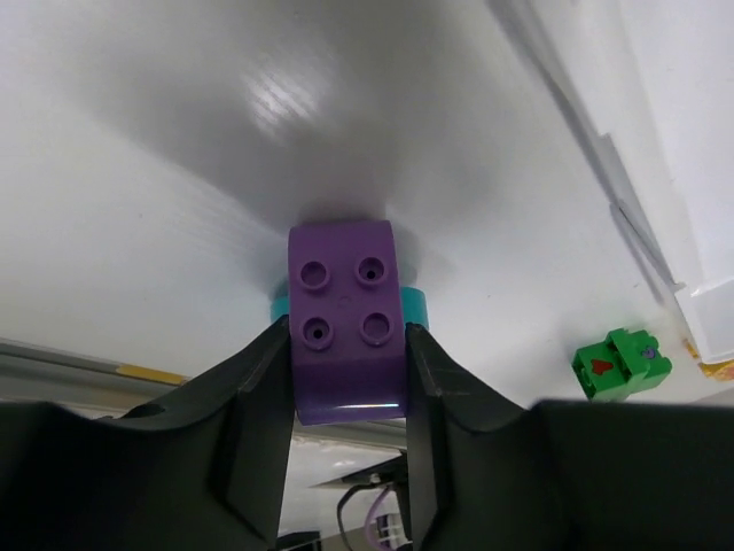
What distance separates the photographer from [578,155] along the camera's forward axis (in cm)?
14.8

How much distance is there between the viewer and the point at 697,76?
12.9 cm

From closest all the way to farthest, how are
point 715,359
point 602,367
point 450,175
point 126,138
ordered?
point 126,138, point 450,175, point 715,359, point 602,367

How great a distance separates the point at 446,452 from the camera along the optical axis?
60mm

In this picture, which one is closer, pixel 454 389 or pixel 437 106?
pixel 454 389

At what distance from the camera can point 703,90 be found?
0.134 meters

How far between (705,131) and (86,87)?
7.19 inches

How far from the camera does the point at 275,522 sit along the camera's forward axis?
0.110m

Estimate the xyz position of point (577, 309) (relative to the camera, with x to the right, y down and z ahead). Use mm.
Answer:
(119, 17, 254)

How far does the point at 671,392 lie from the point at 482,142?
47.5cm

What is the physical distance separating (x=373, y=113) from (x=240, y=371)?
75 millimetres

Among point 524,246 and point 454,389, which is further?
point 524,246

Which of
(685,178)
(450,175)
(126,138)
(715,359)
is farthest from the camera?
(715,359)

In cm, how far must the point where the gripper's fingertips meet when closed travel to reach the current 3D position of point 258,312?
5.7

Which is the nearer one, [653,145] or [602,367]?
[653,145]

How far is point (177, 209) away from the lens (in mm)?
135

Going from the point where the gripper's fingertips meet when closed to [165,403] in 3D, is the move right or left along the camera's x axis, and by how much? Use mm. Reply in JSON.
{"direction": "left", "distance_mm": 30}

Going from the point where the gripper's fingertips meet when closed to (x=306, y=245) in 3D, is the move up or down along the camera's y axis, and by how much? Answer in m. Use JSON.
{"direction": "up", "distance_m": 0.027}

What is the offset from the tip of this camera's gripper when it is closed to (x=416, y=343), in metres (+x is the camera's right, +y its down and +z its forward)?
(0.019, 0.000, -0.030)

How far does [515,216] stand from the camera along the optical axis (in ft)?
0.563

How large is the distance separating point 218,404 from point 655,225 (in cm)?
19.2

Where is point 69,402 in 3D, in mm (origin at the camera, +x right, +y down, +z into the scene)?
(-143, 59, 215)

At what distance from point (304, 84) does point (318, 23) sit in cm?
1.5

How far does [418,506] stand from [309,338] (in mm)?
50

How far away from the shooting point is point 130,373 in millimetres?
223

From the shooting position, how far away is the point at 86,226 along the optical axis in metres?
0.133

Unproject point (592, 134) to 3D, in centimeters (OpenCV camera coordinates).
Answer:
(7.0, -4.5, 14.0)
